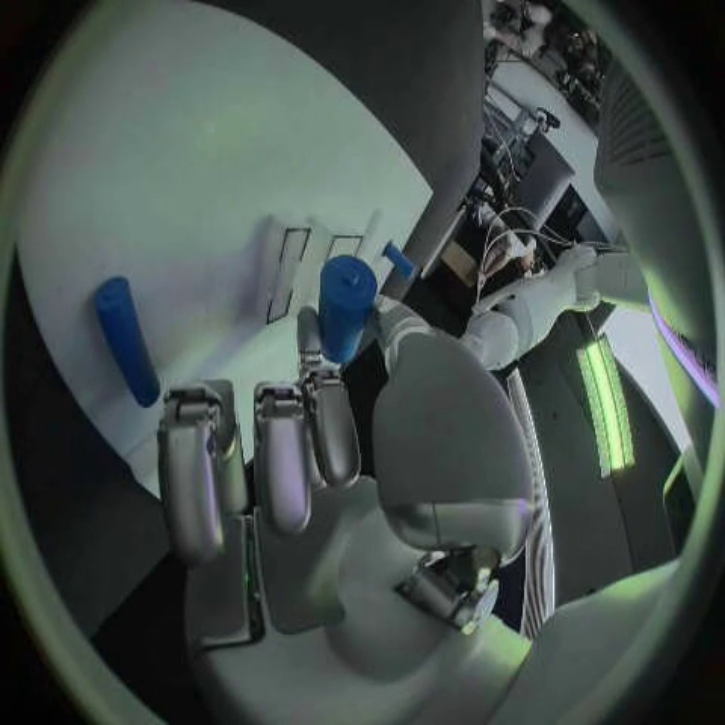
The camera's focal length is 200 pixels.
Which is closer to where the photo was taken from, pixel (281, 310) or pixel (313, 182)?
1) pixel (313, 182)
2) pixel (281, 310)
1
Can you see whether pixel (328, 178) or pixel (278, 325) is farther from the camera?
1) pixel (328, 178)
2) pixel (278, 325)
2
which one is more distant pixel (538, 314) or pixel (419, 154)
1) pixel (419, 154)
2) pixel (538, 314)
2
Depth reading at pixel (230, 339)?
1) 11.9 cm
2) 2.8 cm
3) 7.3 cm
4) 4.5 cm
1
